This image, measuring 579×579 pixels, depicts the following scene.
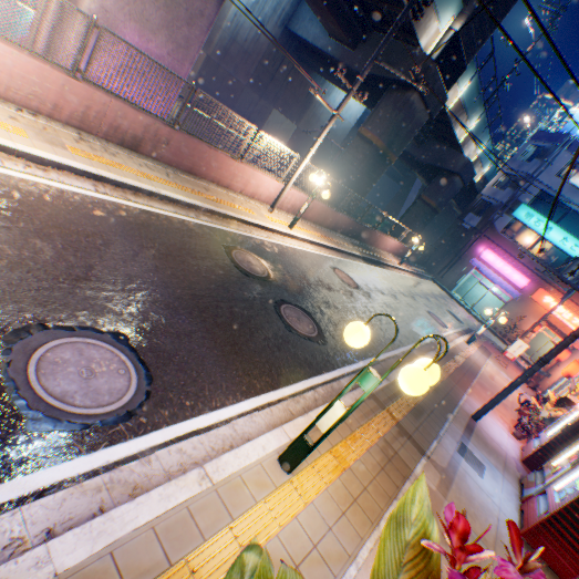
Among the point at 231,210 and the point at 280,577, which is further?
the point at 231,210

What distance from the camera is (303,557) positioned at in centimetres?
344

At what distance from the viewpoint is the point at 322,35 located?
20312 millimetres

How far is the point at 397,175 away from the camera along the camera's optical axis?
7085cm

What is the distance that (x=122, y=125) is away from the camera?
902 cm

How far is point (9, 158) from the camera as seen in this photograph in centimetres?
631

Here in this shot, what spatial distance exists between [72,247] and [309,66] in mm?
23371

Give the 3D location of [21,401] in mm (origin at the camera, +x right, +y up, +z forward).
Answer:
(-2416, -1018, 3326)

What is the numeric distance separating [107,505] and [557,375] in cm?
2184

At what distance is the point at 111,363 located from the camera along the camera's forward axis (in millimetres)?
4218

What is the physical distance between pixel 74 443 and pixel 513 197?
119 ft

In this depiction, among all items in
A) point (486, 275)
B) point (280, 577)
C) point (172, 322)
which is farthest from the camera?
point (486, 275)

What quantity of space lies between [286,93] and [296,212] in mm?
13733

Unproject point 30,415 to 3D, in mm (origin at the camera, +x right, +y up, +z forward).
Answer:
(-2302, -1131, 3271)

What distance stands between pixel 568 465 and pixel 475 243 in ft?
95.1

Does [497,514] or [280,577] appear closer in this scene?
[280,577]

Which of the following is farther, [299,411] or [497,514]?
[497,514]

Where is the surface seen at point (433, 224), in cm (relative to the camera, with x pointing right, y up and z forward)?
(2516, 1131, 6057)

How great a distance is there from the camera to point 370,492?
4.74 meters

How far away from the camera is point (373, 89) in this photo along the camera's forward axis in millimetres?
19982

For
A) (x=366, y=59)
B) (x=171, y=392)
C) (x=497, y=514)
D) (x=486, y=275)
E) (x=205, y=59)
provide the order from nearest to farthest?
1. (x=171, y=392)
2. (x=497, y=514)
3. (x=366, y=59)
4. (x=205, y=59)
5. (x=486, y=275)

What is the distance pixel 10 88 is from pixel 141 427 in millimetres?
7516

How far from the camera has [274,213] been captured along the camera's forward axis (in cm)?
1412
